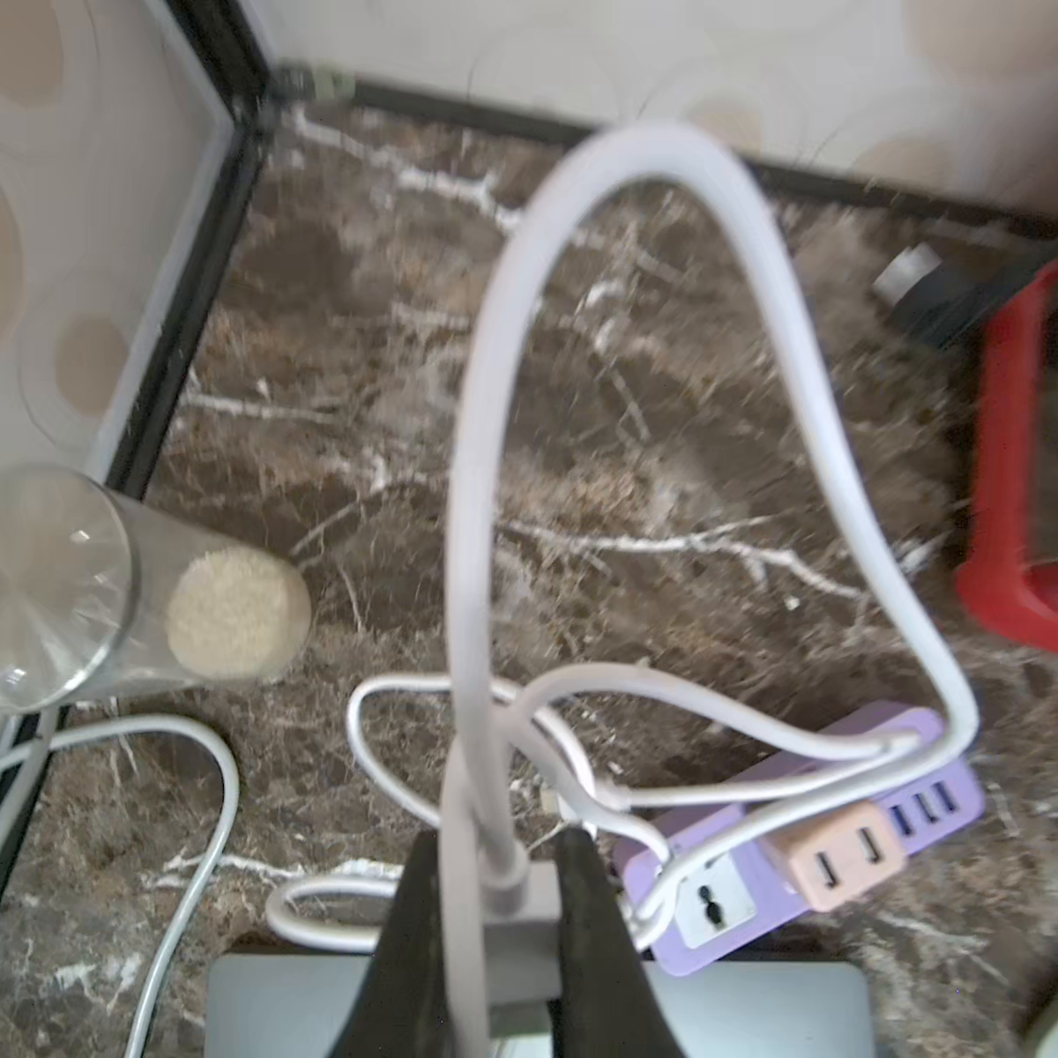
> Please estimate how far the purple power strip at pixel 932,806 lies from the plug at pixel 838,853.
Around 6.7 cm.
> Whats the length of the plug at pixel 838,853
close to 4.5 cm
